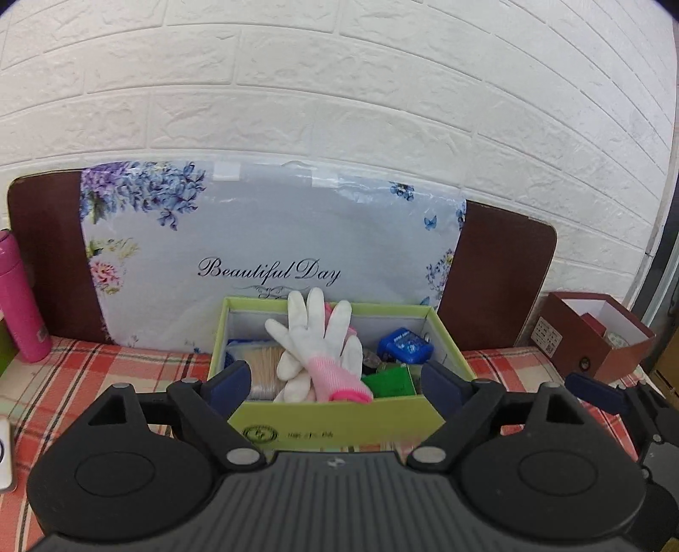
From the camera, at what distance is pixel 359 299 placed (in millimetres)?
413

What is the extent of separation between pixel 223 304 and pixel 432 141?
1.066ft

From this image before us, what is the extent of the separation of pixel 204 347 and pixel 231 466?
39.6 centimetres

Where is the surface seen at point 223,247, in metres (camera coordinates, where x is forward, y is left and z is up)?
(0.345, 0.129, 0.046)

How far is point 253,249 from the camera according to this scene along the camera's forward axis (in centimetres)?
35.3

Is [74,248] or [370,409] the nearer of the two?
[370,409]

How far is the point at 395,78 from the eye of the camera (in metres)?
0.30

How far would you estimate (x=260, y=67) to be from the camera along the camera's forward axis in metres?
0.27

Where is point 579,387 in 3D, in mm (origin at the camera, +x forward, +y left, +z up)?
(175, -183, -75)

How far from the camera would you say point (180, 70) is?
0.25 meters

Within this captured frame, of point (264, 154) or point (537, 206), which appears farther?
point (537, 206)

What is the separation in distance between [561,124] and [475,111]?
17.8 cm

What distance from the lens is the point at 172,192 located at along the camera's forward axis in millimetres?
302

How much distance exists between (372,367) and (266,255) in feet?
0.61

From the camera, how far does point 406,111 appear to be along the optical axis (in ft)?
1.07

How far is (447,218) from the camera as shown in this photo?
1.235 ft

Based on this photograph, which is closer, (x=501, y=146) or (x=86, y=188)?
(x=86, y=188)
